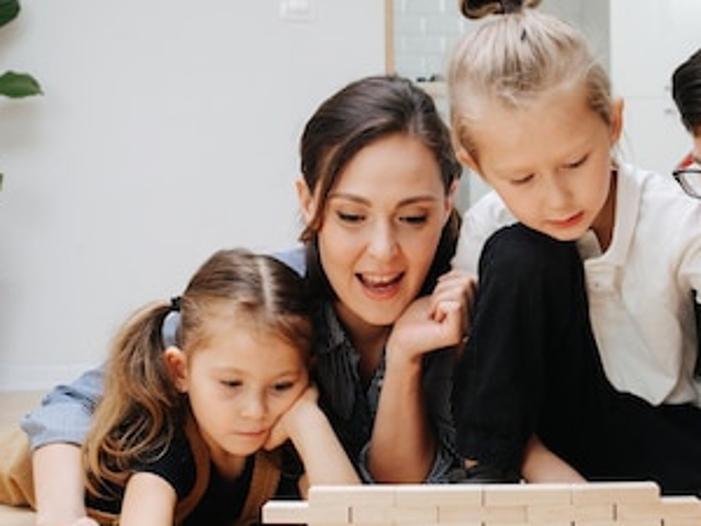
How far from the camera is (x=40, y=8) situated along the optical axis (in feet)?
13.1

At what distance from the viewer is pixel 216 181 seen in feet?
13.3

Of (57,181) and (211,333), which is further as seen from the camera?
(57,181)

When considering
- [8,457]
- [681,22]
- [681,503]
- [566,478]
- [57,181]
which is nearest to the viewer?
[681,503]

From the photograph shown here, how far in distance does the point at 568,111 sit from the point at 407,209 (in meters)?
0.29

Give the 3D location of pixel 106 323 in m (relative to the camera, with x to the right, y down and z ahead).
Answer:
(-0.69, 0.17, 4.01)

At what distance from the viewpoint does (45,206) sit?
13.2 ft

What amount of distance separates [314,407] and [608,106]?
490 millimetres

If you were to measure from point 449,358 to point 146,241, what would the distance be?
2.51m

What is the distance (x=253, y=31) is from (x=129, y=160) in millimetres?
511

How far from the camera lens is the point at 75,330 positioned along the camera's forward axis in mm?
4017

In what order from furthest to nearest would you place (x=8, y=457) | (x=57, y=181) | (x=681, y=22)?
1. (x=681, y=22)
2. (x=57, y=181)
3. (x=8, y=457)

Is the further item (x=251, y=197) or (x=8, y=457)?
(x=251, y=197)

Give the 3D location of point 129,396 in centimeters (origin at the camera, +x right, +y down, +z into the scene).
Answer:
(-27, 16, 172)

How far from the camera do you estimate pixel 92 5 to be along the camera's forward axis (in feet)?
13.1

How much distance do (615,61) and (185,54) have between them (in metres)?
1.80

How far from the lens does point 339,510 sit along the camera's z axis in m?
1.26

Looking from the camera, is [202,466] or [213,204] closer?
[202,466]

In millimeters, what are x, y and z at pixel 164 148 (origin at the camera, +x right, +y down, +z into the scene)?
(-529, -329, 4035)

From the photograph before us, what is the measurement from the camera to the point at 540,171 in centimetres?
145

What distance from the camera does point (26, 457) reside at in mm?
2077

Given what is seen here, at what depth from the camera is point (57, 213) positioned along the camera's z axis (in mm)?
4014

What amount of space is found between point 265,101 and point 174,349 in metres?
2.39
